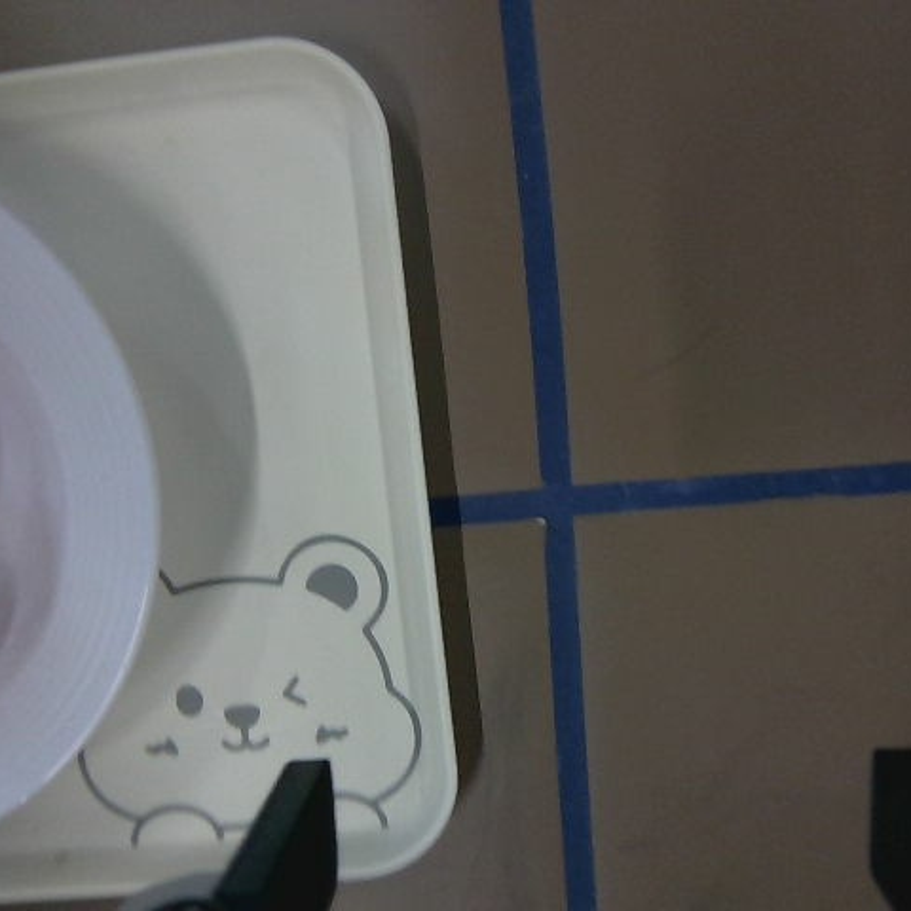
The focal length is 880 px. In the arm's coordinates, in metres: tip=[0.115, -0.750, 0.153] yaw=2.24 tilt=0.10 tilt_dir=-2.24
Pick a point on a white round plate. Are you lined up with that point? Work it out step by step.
White round plate: pixel (37, 450)
Going straight down, the gripper lands at: (577, 618)
Offset right in the picture ≈ -0.179 m
Offset up in the picture ≈ 0.061 m
Picture right, in the arm's axes = (cos(yaw), sin(yaw)) = (cos(2.24), sin(2.24)) = (-0.620, 0.784)
Picture up, in the arm's axes = (-sin(yaw), cos(yaw)) = (-0.784, -0.620)
Move = offset right × picture right + offset up × picture up = -0.179 × (-0.620, 0.784) + 0.061 × (-0.784, -0.620) = (0.063, -0.178) m
Target = tip + move = (0.115, -0.750) + (0.063, -0.178) = (0.178, -0.928) m
Length of the move = √(0.063² + (-0.178)²) = 0.189 m
Lined up (within 0.02 m)? 0.189 ≥ 0.02, so no
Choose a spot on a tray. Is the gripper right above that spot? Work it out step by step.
Tray: pixel (209, 185)
Going straight down, the gripper lands at: (577, 618)
Offset right in the picture ≈ -0.117 m
Offset up in the picture ≈ 0.146 m
Picture right, in the arm's axes = (cos(yaw), sin(yaw)) = (cos(2.24), sin(2.24)) = (-0.620, 0.784)
Picture up, in the arm's axes = (-sin(yaw), cos(yaw)) = (-0.784, -0.620)
Move = offset right × picture right + offset up × picture up = -0.117 × (-0.620, 0.784) + 0.146 × (-0.784, -0.620) = (-0.042, -0.182) m
Target = tip + move = (0.115, -0.750) + (-0.042, -0.182) = (0.073, -0.932) m
Length of the move = √((-0.042)² + (-0.182)²) = 0.187 m
Lined up (within 0.02 m)? 0.187 ≥ 0.02, so no
